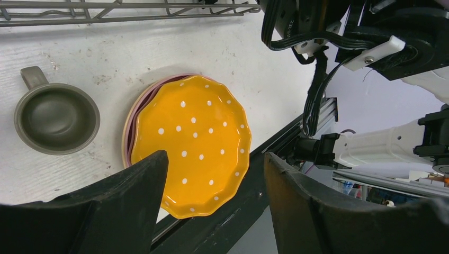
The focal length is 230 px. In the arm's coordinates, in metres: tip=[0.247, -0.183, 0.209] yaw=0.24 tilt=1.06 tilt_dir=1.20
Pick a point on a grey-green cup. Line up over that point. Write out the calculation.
Grey-green cup: pixel (56, 114)
Where the gripper would land: (107, 132)
Offset right in the image ≈ -0.054 m
Offset up in the image ≈ 0.024 m
Image right, in the arm's axes = (cos(yaw), sin(yaw)) = (cos(0.24), sin(0.24)) = (0.971, 0.238)
Image up, in the arm's axes = (-sin(yaw), cos(yaw)) = (-0.238, 0.971)
Move = offset right * image right + offset up * image up = -0.054 * (0.971, 0.238) + 0.024 * (-0.238, 0.971) = (-0.058, 0.010) m
Goal = tip + move = (0.247, -0.183) + (-0.058, 0.010) = (0.189, -0.173) m
Distance to move = sqrt((-0.058)^2 + 0.010^2) = 0.059 m
Lined up before moving (within 0.02 m)? 0.059 >= 0.02, so no
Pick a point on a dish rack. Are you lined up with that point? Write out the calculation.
Dish rack: pixel (22, 13)
Where the gripper would land: (107, 132)
Offset right in the image ≈ -0.076 m
Offset up in the image ≈ 0.122 m
Image right, in the arm's axes = (cos(yaw), sin(yaw)) = (cos(0.24), sin(0.24)) = (0.971, 0.238)
Image up, in the arm's axes = (-sin(yaw), cos(yaw)) = (-0.238, 0.971)
Move = offset right * image right + offset up * image up = -0.076 * (0.971, 0.238) + 0.122 * (-0.238, 0.971) = (-0.103, 0.100) m
Goal = tip + move = (0.247, -0.183) + (-0.103, 0.100) = (0.144, -0.083) m
Distance to move = sqrt((-0.103)^2 + 0.100^2) = 0.144 m
Lined up (within 0.02 m)? 0.144 >= 0.02, so no
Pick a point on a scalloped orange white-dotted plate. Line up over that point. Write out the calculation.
Scalloped orange white-dotted plate: pixel (192, 124)
Where the gripper would land: (107, 132)
Offset right in the image ≈ 0.100 m
Offset up in the image ≈ 0.008 m
Image right, in the arm's axes = (cos(yaw), sin(yaw)) = (cos(0.24), sin(0.24)) = (0.971, 0.238)
Image up, in the arm's axes = (-sin(yaw), cos(yaw)) = (-0.238, 0.971)
Move = offset right * image right + offset up * image up = 0.100 * (0.971, 0.238) + 0.008 * (-0.238, 0.971) = (0.095, 0.032) m
Goal = tip + move = (0.247, -0.183) + (0.095, 0.032) = (0.342, -0.151) m
Distance to move = sqrt(0.095^2 + 0.032^2) = 0.100 m
Lined up before moving (within 0.02 m)? 0.100 >= 0.02, so no
